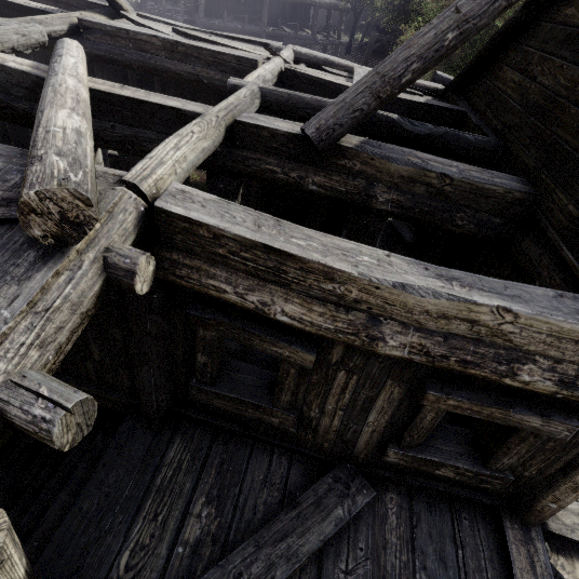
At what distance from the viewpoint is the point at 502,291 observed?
292cm

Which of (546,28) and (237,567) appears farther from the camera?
(546,28)

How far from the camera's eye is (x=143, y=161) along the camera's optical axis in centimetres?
301

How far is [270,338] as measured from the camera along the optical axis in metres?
3.39

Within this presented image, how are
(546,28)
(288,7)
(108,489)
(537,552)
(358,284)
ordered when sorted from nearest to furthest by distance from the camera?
(358,284) → (108,489) → (537,552) → (546,28) → (288,7)

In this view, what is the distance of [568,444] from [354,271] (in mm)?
2861

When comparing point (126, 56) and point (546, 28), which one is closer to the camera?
point (546, 28)

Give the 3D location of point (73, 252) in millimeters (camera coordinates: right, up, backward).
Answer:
(-1487, 261, -2294)

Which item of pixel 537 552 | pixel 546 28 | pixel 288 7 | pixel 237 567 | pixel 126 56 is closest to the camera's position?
pixel 237 567

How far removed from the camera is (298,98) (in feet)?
18.9

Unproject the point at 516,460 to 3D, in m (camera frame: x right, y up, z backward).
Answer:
(2.36, -1.77, -3.85)

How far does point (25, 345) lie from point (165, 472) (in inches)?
114

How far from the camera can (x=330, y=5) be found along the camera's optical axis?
2498 cm

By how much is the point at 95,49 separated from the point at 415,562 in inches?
441

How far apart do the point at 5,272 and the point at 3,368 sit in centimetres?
63

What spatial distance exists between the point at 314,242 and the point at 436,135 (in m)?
4.23

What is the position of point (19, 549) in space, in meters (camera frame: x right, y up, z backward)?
(-1.90, -1.82, -2.43)

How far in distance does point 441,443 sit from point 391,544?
50.8 inches

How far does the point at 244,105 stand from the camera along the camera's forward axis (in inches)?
204

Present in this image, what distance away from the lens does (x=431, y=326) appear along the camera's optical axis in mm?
2979

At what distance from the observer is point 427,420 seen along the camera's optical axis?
3685 millimetres

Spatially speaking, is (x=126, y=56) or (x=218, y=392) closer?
(x=218, y=392)

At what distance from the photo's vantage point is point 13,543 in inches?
91.1
